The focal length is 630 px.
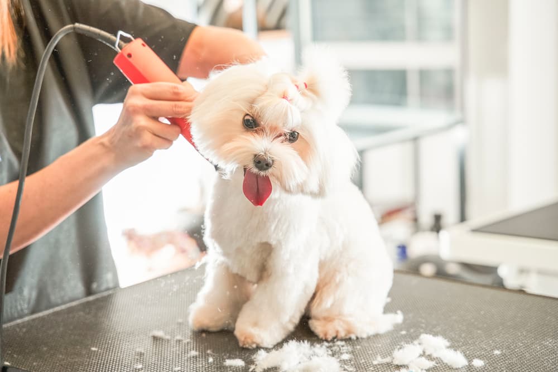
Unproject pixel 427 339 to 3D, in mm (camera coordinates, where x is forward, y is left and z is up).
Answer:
(751, -177, -183)

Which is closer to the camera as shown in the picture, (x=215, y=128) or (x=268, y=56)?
(x=215, y=128)

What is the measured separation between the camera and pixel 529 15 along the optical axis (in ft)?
8.18

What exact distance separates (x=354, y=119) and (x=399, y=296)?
8.91 ft

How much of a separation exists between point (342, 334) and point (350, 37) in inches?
119

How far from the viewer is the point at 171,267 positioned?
2.86 ft

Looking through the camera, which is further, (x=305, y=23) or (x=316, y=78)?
(x=305, y=23)

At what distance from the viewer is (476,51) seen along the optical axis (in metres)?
2.87

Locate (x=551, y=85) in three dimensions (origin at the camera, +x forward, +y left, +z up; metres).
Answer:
(2.49, -1.07, 0.40)

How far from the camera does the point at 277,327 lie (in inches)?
30.1

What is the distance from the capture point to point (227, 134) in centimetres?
64

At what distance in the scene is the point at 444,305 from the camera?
0.89m

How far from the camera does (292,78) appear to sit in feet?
2.16

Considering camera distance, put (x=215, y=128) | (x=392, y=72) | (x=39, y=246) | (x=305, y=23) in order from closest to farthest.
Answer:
(x=215, y=128) < (x=39, y=246) < (x=305, y=23) < (x=392, y=72)

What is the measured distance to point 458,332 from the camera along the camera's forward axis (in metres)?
0.78

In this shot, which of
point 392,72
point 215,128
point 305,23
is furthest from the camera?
point 392,72

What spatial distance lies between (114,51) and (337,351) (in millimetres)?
439

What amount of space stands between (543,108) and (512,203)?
0.44 m

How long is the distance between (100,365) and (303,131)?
1.13 ft

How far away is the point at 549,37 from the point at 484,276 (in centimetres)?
102

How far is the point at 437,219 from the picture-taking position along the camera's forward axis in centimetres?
258

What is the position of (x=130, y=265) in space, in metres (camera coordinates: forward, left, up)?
(0.84, 0.20, -0.11)

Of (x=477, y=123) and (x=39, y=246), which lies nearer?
(x=39, y=246)
